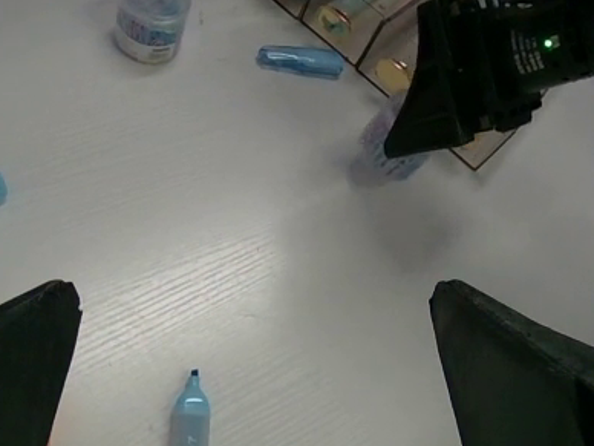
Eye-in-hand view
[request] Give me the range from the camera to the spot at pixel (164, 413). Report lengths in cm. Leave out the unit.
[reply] 37.5
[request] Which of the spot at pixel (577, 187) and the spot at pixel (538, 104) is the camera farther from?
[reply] spot at pixel (577, 187)
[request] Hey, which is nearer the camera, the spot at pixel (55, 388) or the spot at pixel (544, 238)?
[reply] spot at pixel (55, 388)
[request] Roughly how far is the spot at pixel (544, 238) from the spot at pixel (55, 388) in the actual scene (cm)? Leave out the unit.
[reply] 52.5
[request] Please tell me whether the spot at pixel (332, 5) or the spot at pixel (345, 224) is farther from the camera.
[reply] spot at pixel (332, 5)
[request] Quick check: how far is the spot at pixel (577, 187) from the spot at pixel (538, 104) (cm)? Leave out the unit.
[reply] 22.8
